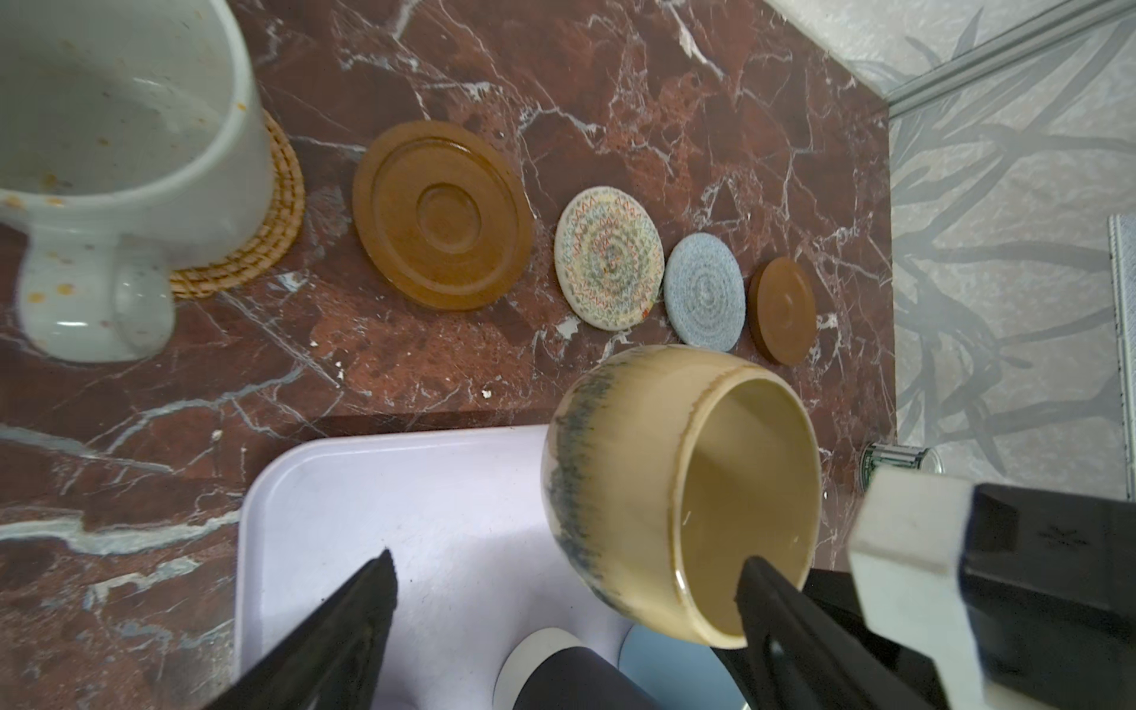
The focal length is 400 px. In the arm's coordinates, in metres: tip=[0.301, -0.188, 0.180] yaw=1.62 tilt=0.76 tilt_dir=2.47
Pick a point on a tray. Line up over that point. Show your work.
Tray: at (399, 492)
Spot straight below the gripper: (416, 464)
Gap right in the image ≈ -0.010 m
Gap up in the image ≈ -0.015 m
Image right, in the arm's axes = (cos(yaw), sin(yaw)) = (cos(1.62), sin(1.62)) = (-0.049, 0.999)
Image up, in the arm's axes = (-sin(yaw), cos(yaw)) = (-0.999, -0.049)
Move = gap right · image right + gap up · image up = -0.010 · (-0.049, 0.999) + (-0.015) · (-0.999, -0.049) = (0.015, -0.009) m
Target = tip + move = (0.301, -0.188) + (0.015, -0.009) = (0.316, -0.197) m
Distance to move = √(0.015² + (-0.009)²) = 0.017 m
Already lined up (within 0.02 m)? 0.017 < 0.02, so yes
